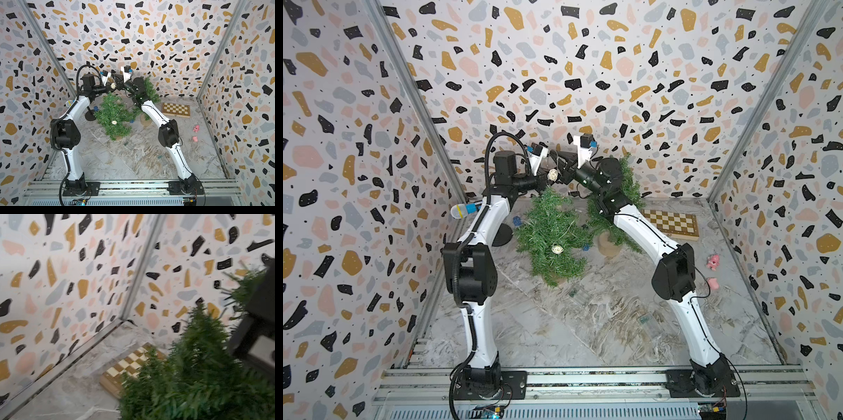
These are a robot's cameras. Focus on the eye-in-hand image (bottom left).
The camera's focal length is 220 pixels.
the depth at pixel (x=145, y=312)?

roughly 33.3 in

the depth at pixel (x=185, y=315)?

roughly 31.7 in

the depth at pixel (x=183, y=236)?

roughly 28.6 in

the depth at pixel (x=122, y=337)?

roughly 29.1 in

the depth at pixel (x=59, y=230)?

roughly 14.2 in

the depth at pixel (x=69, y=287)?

roughly 18.2 in

